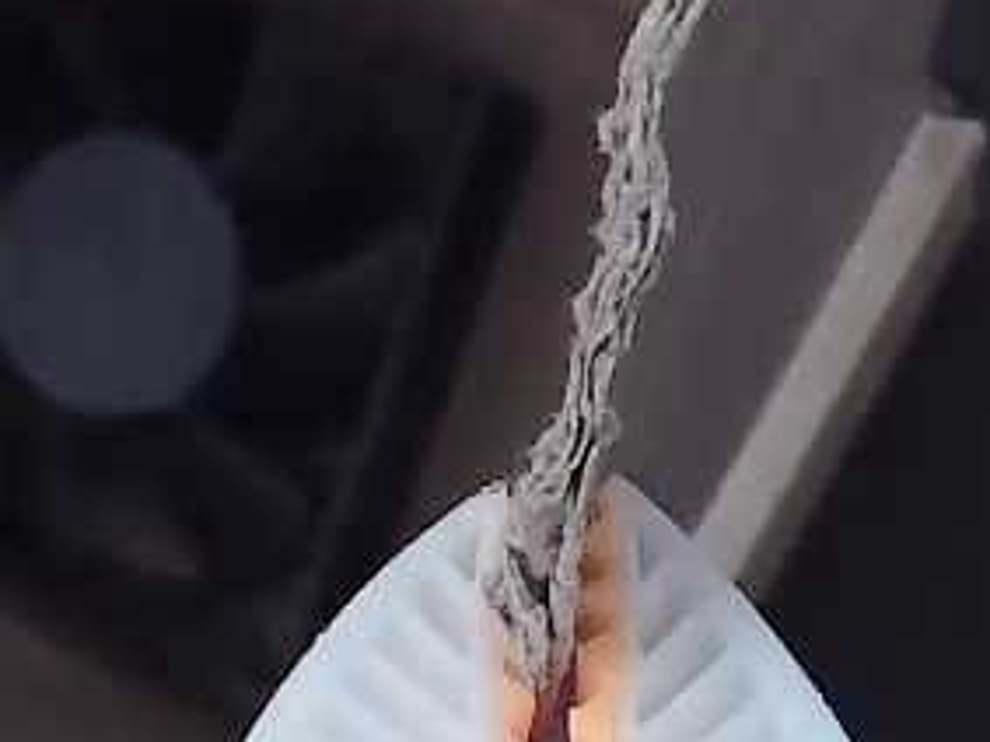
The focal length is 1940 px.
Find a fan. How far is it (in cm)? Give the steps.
Pixel: (138, 313)
Edges: (42, 611), (249, 1)
Size in the image = √((249 - 42)² + (611 - 1)²) = 644 px
Actual size ≈ 9.9 cm
Depth = focal length · actual size / size in the image = 1940 · 9.9 / 644 = 29.8 cm
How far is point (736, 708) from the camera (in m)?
0.12
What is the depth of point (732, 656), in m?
0.12
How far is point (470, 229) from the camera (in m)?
0.28
